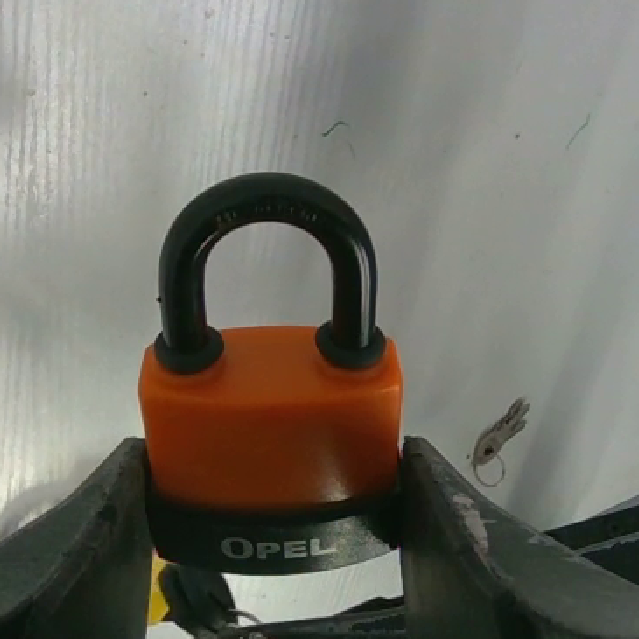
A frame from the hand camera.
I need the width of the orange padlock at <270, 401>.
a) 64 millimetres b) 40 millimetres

b)

